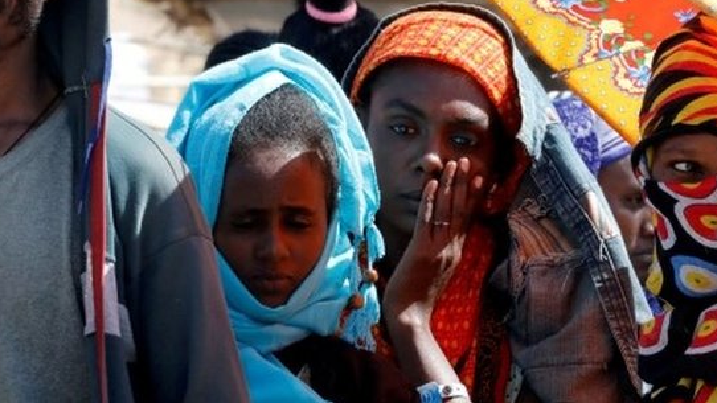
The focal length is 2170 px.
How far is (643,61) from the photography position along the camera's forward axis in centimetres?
458

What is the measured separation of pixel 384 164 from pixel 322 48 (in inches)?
52.1

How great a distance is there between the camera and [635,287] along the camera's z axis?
454 centimetres

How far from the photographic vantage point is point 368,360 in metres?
4.17

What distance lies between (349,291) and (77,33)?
904mm

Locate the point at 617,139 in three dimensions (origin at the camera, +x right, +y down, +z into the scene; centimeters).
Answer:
(70, -17, 589)

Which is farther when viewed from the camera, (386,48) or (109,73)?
(386,48)

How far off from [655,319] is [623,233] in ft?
6.42

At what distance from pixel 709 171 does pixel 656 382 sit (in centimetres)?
38

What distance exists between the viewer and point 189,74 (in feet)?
65.5

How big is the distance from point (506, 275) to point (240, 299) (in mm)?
768

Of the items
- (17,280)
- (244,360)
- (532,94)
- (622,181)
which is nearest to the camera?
(17,280)

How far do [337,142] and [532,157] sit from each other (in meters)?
0.57

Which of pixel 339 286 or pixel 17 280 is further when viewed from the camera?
pixel 339 286

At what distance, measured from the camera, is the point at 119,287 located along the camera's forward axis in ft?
11.2

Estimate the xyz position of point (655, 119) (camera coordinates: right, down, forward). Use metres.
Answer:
(0.53, -0.15, 3.85)

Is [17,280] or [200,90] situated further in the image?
[200,90]

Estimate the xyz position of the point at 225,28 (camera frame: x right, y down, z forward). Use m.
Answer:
(-0.71, -0.93, 11.61)

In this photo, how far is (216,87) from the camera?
4.32 m

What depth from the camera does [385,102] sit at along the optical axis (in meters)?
4.84

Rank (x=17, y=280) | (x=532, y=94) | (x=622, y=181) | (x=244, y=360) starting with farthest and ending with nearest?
(x=622, y=181) > (x=532, y=94) > (x=244, y=360) > (x=17, y=280)

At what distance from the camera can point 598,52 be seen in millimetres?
4621

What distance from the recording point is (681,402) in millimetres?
3654
